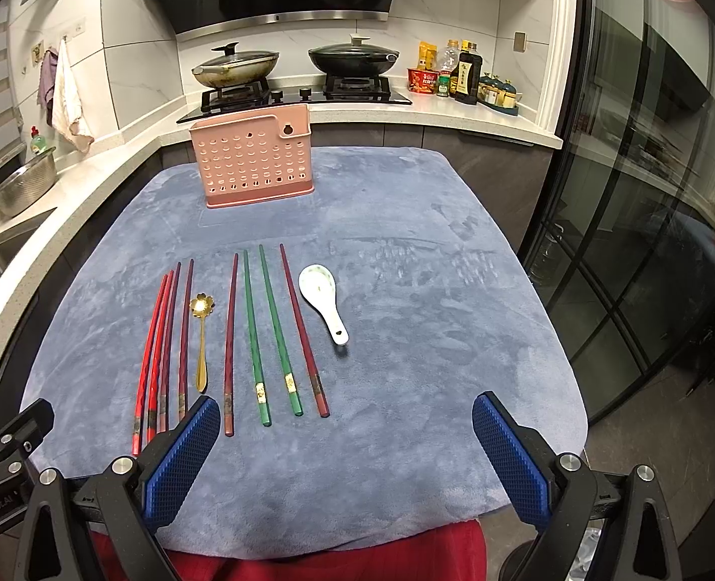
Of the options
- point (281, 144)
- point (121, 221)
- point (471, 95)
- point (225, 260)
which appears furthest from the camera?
point (471, 95)

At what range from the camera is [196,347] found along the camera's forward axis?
11.42 inches

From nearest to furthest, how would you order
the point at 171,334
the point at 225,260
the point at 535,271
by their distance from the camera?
the point at 171,334 < the point at 225,260 < the point at 535,271

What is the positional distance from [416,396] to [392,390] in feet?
0.07

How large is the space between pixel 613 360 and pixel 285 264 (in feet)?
3.48

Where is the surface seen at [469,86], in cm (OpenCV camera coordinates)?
(43.3, -79.3, 96.6)

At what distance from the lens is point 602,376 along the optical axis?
813 millimetres

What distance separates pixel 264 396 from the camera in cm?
25.2

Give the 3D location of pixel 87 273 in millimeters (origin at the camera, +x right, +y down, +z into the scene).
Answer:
(-440, -38, 369)

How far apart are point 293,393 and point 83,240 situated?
578mm

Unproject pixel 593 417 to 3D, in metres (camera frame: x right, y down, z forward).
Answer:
(0.872, 0.443, 0.826)

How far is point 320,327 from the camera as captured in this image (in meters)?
0.31

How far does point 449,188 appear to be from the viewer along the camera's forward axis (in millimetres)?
544

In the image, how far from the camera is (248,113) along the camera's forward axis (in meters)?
0.43

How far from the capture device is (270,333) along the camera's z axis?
0.31 metres

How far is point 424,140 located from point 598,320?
2.743 ft

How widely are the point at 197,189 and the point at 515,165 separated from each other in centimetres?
98.4

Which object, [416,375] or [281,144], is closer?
[416,375]

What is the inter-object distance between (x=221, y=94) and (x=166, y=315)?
1.00 meters

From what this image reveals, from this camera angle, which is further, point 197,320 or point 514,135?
point 514,135

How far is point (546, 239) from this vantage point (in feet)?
3.67

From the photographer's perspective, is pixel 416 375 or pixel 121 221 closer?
pixel 416 375

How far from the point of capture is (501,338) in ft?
1.01
